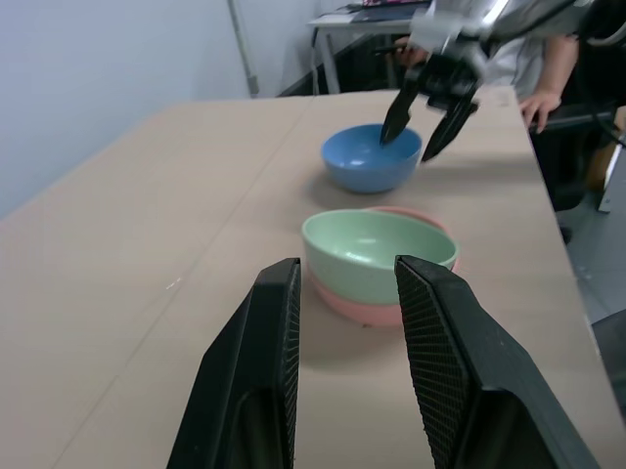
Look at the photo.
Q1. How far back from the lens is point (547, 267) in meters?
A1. 0.357

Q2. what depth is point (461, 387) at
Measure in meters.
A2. 0.060

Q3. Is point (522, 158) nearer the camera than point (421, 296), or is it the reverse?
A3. point (421, 296)

